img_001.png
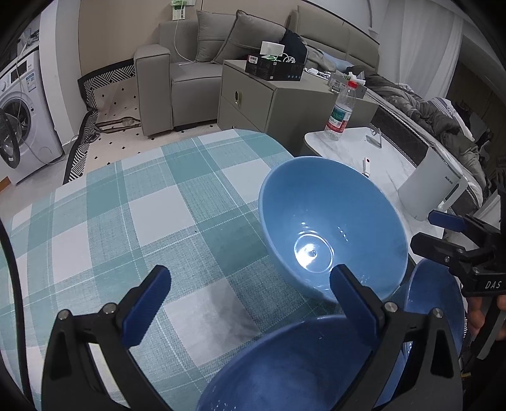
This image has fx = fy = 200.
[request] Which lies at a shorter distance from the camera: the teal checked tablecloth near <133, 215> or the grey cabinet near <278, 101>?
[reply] The teal checked tablecloth
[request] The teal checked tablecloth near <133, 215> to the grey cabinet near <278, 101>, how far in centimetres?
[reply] 51.7 cm
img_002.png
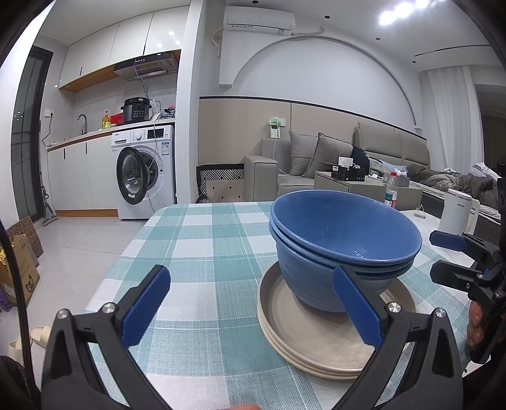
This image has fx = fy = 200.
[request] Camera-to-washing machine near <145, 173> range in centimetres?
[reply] 128.3 cm
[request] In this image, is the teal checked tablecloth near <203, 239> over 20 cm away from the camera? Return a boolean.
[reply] True
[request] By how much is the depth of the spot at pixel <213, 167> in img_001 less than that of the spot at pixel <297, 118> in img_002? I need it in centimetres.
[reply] 172.6 cm
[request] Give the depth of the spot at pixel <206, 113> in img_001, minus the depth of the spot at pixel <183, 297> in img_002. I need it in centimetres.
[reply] 82.7 cm
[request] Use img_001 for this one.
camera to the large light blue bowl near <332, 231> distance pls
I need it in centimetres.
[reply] 23.2 cm
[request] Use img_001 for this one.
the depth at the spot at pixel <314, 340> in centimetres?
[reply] 11.7 cm
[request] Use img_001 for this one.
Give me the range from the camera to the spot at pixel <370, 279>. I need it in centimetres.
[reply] 16.8 cm
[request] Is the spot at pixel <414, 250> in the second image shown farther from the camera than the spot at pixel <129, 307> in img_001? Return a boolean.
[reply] True
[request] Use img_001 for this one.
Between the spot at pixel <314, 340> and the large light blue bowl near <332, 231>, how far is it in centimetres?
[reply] 14.6 cm
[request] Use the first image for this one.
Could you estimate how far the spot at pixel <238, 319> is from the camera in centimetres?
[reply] 17.6 cm
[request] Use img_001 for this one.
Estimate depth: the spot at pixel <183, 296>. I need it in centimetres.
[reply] 18.1 cm
